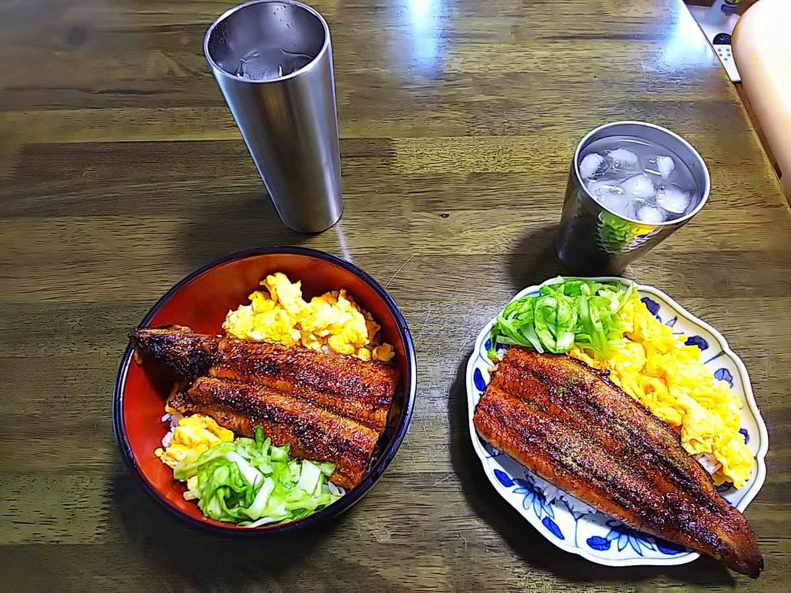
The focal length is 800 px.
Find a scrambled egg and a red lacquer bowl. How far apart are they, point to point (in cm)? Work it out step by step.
Scrambled egg: at (677, 391), depth: about 52.6 cm
Red lacquer bowl: at (207, 317), depth: about 56.1 cm
Gap across the image: about 32.3 cm
Depth gap = 56.1 - 52.6 = 3.5 cm
Distance = sqrt(gap across the image^2 + depth gap^2) = sqrt(32.3^2 + 3.5^2) = 32.5 cm
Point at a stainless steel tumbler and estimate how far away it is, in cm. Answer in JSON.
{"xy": [609, 228], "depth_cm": 53.1}
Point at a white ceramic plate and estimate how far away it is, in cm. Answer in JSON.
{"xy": [597, 524], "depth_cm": 49.9}
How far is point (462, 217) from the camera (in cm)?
63.0
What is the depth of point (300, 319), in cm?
54.6
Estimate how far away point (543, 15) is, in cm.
74.3
